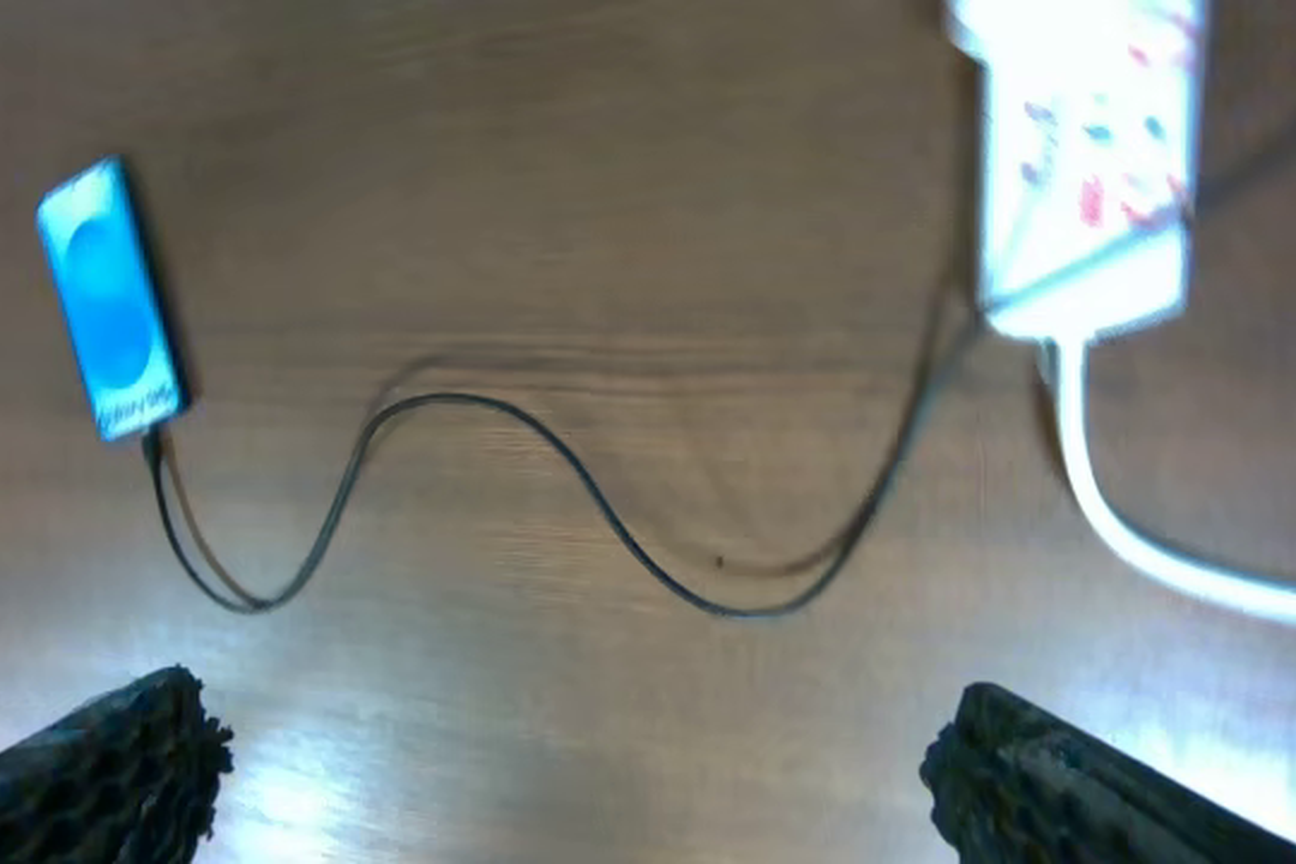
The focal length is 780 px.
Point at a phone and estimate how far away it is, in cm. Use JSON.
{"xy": [128, 370], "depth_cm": 47.2}
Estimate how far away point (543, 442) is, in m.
0.391
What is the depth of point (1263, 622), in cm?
29.6
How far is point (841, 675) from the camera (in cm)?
35.1
